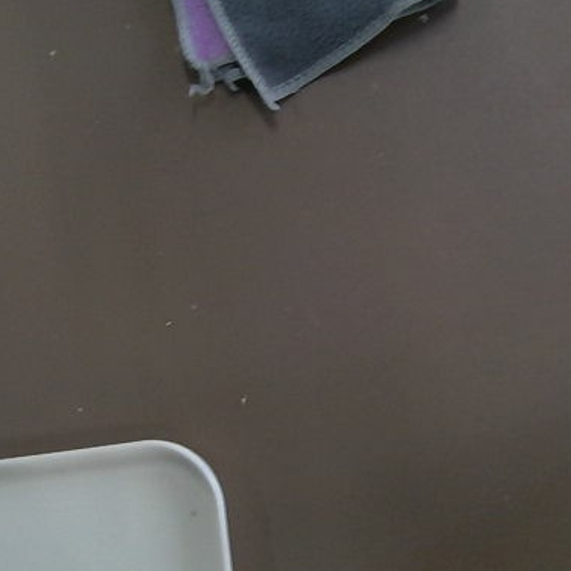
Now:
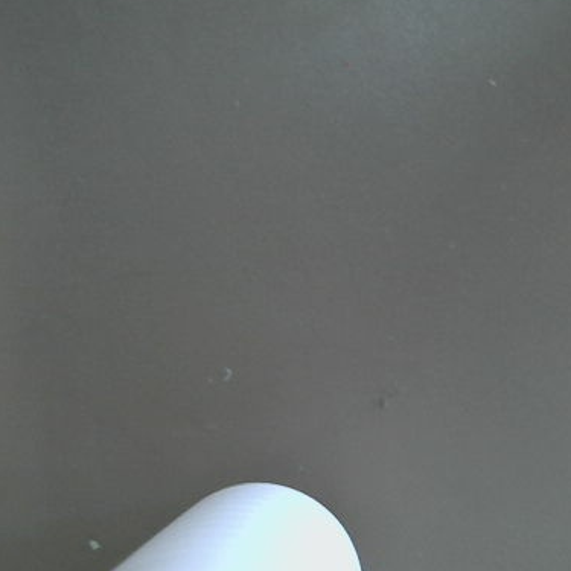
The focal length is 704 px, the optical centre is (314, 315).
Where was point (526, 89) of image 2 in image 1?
out of view
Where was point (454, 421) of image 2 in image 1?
out of view
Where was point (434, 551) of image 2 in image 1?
out of view
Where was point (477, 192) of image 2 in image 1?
out of view
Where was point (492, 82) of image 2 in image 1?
out of view
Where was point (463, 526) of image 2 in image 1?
out of view
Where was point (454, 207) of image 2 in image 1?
out of view
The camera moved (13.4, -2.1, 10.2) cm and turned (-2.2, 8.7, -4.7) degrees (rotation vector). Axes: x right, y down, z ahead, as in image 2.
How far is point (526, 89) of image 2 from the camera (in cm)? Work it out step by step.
Match in image 1: out of view, so can't triangulate
Estimated depth ≈ 21.8 cm
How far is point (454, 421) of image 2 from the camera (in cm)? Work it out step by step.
Match in image 1: out of view, so can't triangulate
Estimated depth ≈ 21.9 cm
